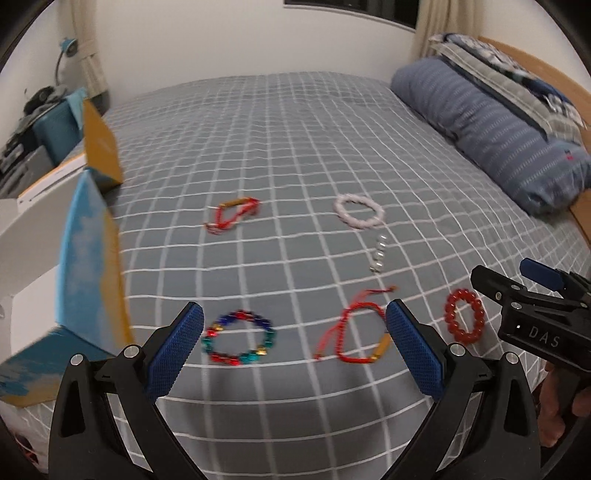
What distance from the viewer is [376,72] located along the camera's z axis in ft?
2.89

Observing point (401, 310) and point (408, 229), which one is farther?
point (408, 229)

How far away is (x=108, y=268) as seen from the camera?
193 mm

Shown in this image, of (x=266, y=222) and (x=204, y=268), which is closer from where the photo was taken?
(x=204, y=268)

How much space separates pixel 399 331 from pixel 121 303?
0.26 m

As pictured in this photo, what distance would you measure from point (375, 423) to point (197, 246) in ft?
0.88

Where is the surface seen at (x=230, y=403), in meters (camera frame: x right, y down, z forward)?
(-0.053, 0.137, 0.152)

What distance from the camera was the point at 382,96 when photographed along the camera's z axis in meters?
0.78

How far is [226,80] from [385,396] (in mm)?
1149

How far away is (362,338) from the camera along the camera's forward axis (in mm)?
194

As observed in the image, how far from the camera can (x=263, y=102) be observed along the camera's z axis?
0.69 meters

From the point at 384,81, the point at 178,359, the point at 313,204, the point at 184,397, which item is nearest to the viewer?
the point at 178,359

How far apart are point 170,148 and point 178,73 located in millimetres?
709

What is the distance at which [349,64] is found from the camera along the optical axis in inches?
33.57

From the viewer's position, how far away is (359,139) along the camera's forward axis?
51.7cm

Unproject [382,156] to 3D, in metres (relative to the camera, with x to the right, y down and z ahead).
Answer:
(0.199, -0.189, 0.451)

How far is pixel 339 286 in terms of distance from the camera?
9.07 inches
